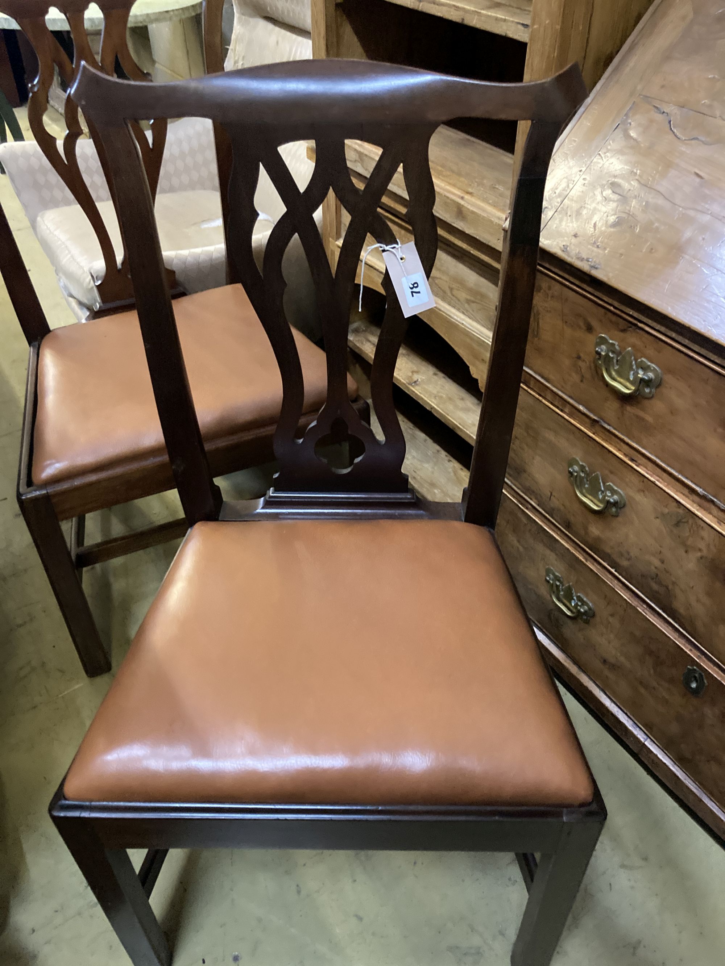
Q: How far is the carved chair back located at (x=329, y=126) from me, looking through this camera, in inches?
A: approximately 34.1 inches
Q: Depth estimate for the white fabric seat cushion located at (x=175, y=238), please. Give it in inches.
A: approximately 70.8 inches
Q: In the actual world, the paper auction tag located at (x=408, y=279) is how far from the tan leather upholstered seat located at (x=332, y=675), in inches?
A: approximately 16.5 inches
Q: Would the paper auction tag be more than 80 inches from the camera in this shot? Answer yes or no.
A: no
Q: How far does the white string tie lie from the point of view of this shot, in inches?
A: approximately 37.0 inches
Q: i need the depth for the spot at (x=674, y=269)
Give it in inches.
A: approximately 38.4 inches
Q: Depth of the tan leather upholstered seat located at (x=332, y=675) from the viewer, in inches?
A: approximately 36.1 inches
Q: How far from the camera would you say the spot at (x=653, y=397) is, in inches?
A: approximately 40.9 inches
